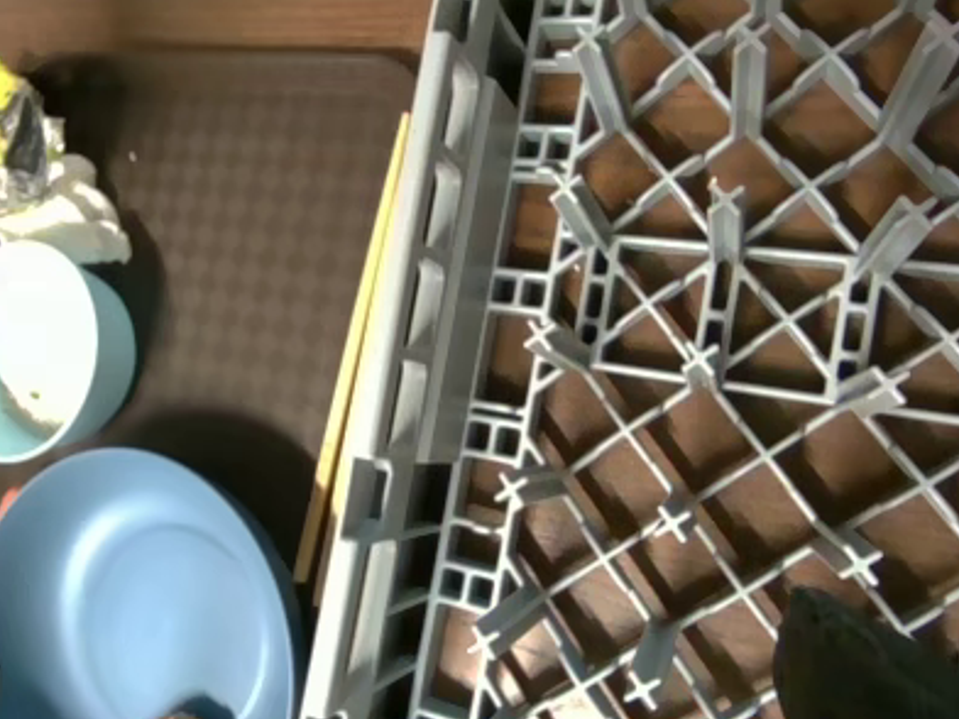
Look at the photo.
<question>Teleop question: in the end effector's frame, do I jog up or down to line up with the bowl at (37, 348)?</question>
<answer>Shift down.</answer>
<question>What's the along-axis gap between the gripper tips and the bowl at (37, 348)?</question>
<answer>Around 13.7 in forward.</answer>
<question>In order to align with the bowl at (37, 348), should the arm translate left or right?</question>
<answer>Left.</answer>
